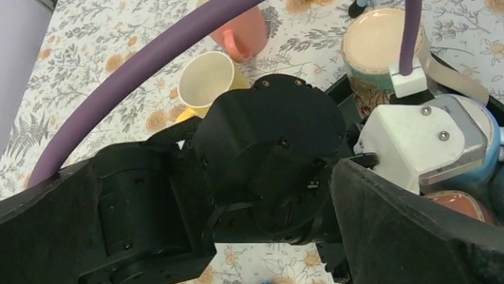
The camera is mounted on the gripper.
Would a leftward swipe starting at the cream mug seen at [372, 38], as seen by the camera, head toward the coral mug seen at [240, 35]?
yes
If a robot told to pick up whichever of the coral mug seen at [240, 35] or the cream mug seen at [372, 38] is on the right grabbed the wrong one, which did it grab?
the coral mug
